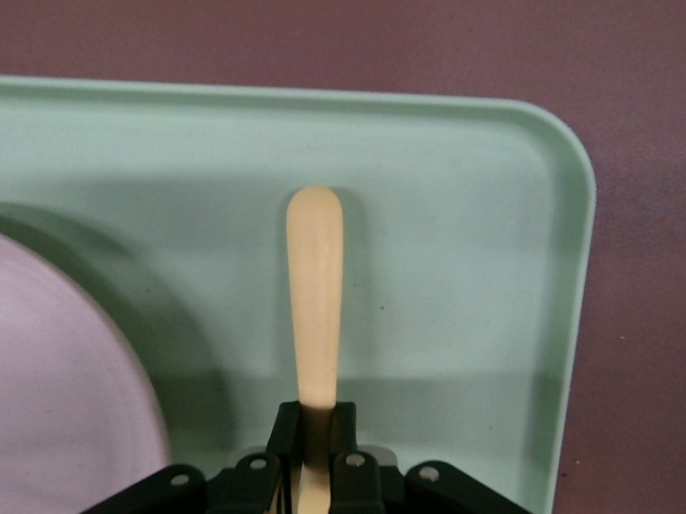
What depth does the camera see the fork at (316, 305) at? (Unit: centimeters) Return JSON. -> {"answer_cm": 14}
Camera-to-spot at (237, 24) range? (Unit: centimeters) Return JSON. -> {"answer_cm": 16}
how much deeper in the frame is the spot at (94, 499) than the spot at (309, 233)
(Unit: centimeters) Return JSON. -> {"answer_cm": 4}
